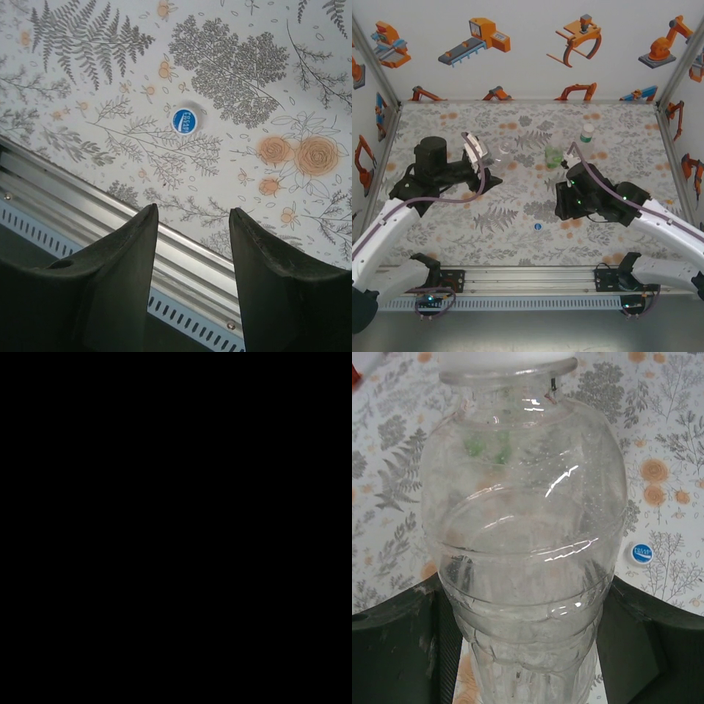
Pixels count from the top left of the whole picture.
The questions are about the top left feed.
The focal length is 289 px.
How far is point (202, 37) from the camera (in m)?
0.286
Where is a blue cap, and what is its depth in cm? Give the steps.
Pixel: (187, 121)
Opposite edges: (184, 108), (184, 134)
Span in the image = 134 - 108 = 26 px
Real span ~ 2.6 cm
Distance = focal length * real span / span in the image = 289 * 2.6 / 26 = 28.9 cm
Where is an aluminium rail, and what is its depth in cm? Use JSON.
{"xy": [106, 212], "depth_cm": 37.1}
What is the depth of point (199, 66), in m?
0.294
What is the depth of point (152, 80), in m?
0.311
